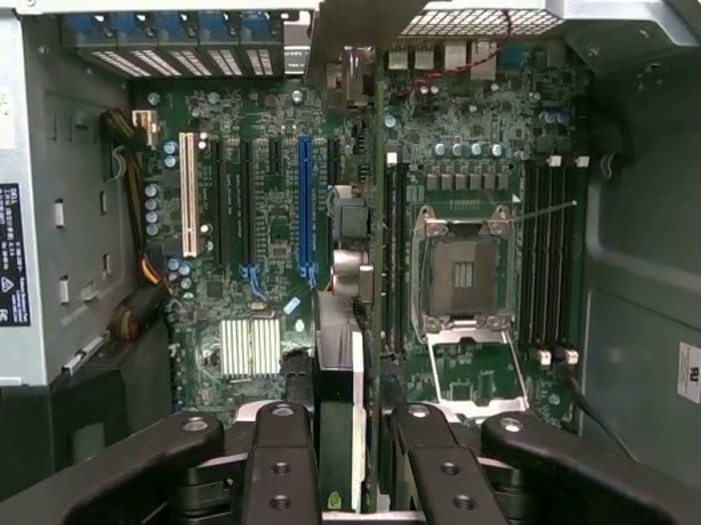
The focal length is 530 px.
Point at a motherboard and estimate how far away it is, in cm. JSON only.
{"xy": [264, 179], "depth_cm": 37.5}
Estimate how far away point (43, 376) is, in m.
0.24
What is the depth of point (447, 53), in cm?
34.2
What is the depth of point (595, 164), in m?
0.38
